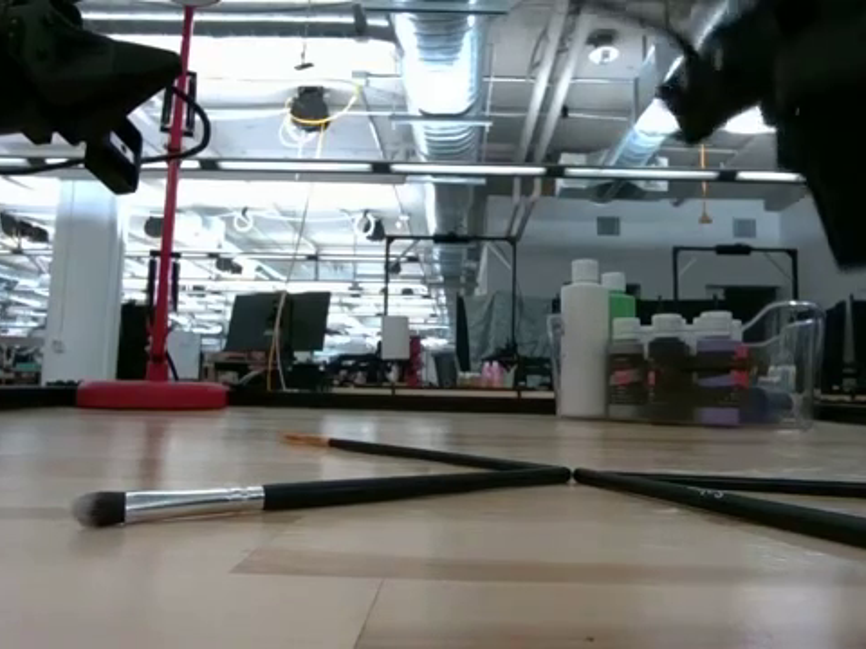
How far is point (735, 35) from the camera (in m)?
0.295
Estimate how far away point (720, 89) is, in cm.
30.6
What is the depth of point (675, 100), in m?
0.315
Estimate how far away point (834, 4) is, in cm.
27.7
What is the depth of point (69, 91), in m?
0.342
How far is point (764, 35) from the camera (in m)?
0.295
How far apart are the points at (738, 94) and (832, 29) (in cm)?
8.5
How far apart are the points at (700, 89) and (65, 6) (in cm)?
41.1
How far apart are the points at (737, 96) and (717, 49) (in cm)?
3.4
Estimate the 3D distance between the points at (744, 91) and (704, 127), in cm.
3.7
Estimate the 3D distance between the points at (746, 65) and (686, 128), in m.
0.040
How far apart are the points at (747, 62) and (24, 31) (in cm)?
39.3
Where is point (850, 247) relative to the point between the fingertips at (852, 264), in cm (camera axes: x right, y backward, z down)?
-1.7, 2.4, -0.5
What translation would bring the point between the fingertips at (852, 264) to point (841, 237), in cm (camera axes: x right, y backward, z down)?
-2.2, 2.4, -1.0
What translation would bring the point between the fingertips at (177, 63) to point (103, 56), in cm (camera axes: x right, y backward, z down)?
-3.8, 1.3, 0.2
